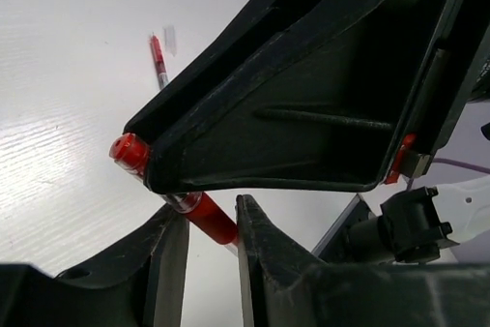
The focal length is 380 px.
Quick sanity check: is the red-and-white pen at <158, 57> closer than 10 in to the end effector tips? True or false? false
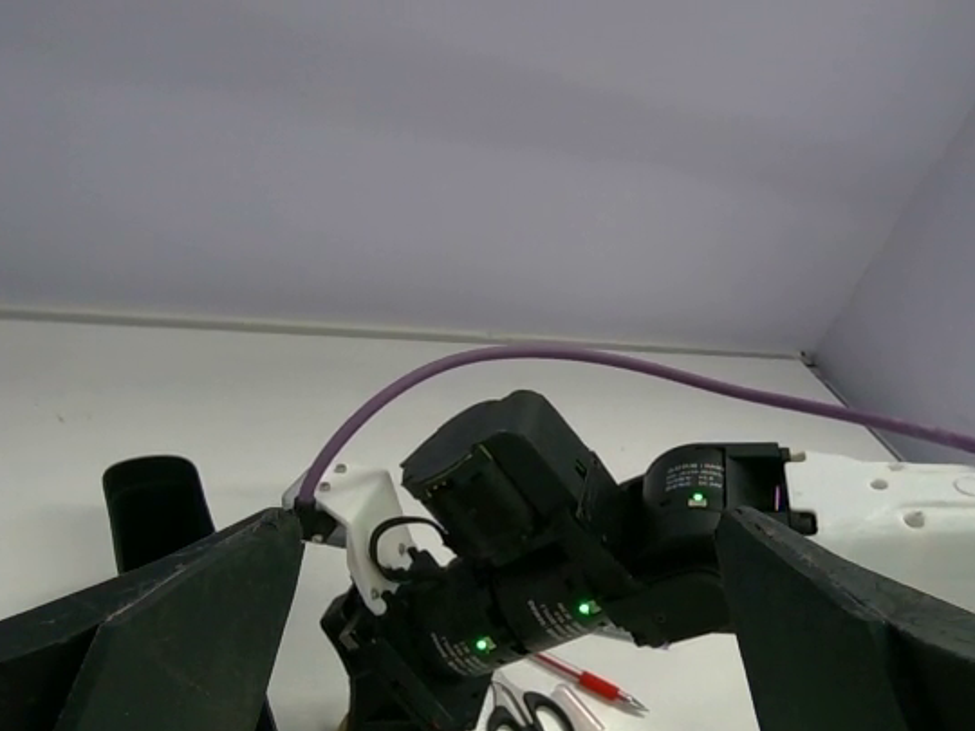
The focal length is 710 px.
Quick sanity check: is the red-and-white pen at <594, 684> closer than 30 in to the end effector tips? True or false? true
